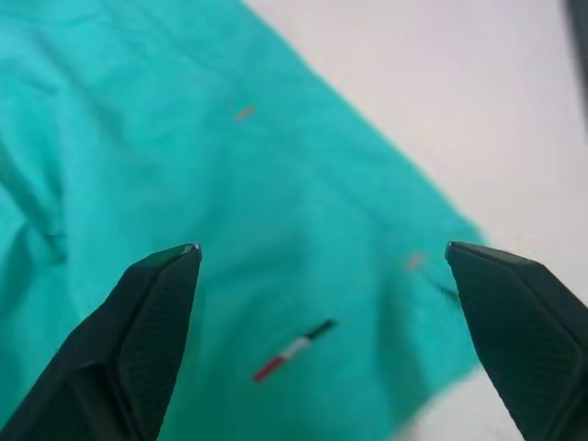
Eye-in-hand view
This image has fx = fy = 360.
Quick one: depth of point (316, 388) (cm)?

Close to 12.9cm.

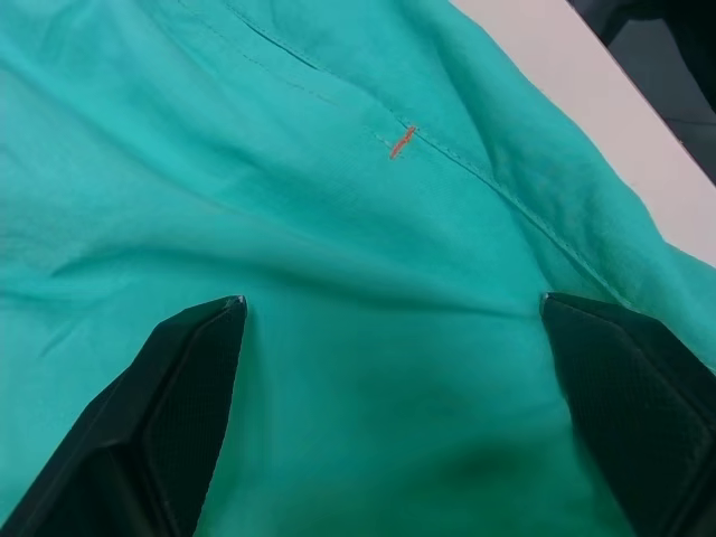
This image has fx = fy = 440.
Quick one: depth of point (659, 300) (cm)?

Close to 9.0cm.

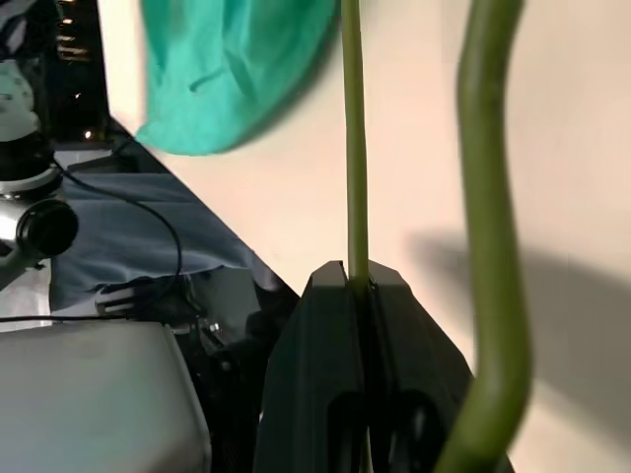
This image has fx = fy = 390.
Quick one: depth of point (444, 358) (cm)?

Close to 6.6cm.

